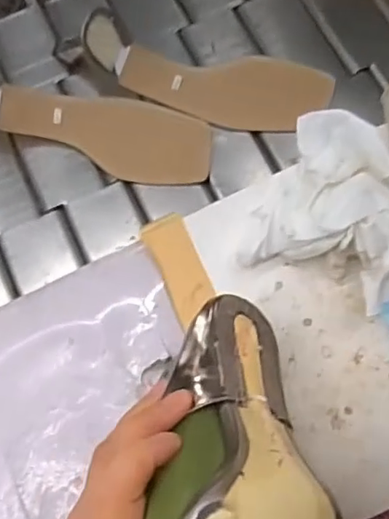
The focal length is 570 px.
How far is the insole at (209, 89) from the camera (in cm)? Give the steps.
Edges: (81, 38), (329, 106)
Physical span ≈ 23.2 cm
Span in the image = √((329 − 81)² + (106 − 38)²) = 257 px
Distance from the camera = focal length × physical span ÷ span in the image = 570 × 23.2 ÷ 257 = 51.5 cm
